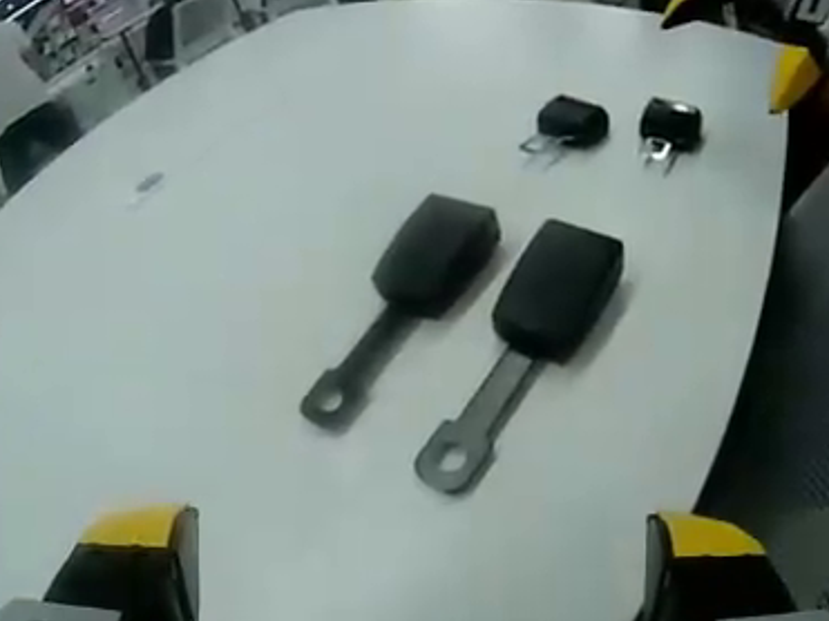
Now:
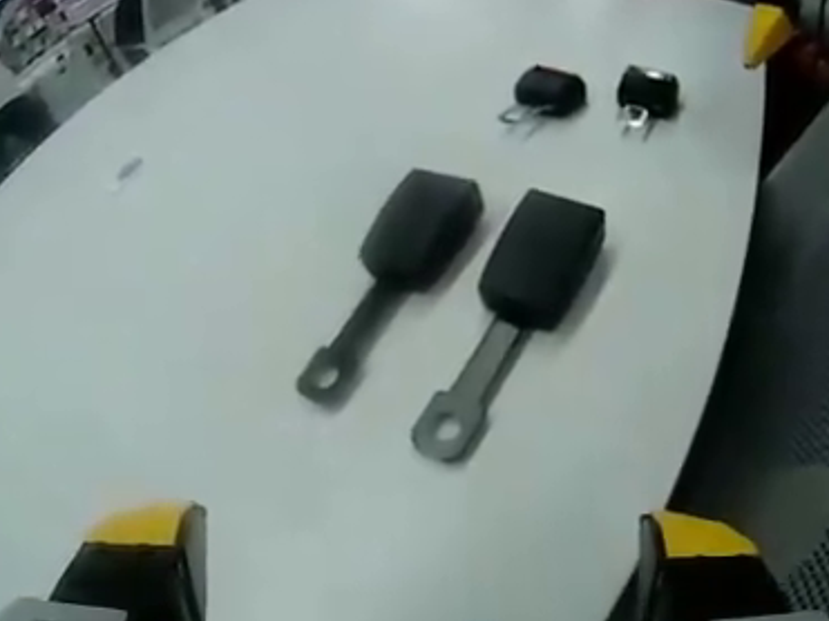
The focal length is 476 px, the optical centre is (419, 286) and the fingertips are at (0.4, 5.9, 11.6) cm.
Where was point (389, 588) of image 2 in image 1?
[384, 617]
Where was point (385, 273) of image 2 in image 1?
[397, 297]
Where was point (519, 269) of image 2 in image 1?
[534, 299]
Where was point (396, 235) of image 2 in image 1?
[410, 260]
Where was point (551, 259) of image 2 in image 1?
[567, 290]
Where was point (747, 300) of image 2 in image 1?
[765, 338]
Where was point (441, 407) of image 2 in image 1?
[447, 437]
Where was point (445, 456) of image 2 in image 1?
[449, 488]
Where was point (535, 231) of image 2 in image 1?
[551, 261]
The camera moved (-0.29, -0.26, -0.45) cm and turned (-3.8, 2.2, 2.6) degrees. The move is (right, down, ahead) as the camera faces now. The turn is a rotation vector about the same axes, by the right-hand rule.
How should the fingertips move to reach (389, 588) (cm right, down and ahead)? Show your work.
In image 1: (384, 617)
Lens distortion: too large to triangulate
Estimated depth ≈ 17.5 cm
Right of the camera ≈ -1.3 cm
Down from the camera ≈ 13.0 cm
Offset = (right, down, depth) - fingertips = (-1.3, 13.0, 17.5) - (0.4, 5.9, 11.6) = (-1.7, 7.1, 5.9) cm
Between the fingers? no
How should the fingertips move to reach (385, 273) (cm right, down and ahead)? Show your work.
In image 1: (397, 297)
Lens distortion: small
Without the rotation = (397, 297) rotated by (3.8, -2.2, -2.6) degrees = (378, 267)
Parallax in x = 378 - 385 = -7 px, too small to triangulate
Estimated depth ≈ 26.7 cm
Right of the camera = (x - centre x) · depth / focal length = (385 - 419) · 26.7 / 476 = -1.9 cm
Down from the camera = (y - centre y) · depth / focal length = (273 - 286) · 26.7 / 476 = -0.7 cm
Offset = (right, down, depth) - fingertips = (-1.9, -0.7, 26.7) - (0.4, 5.9, 11.6) = (-2.3, -6.6, 15.1) cm
Between the fingers? no
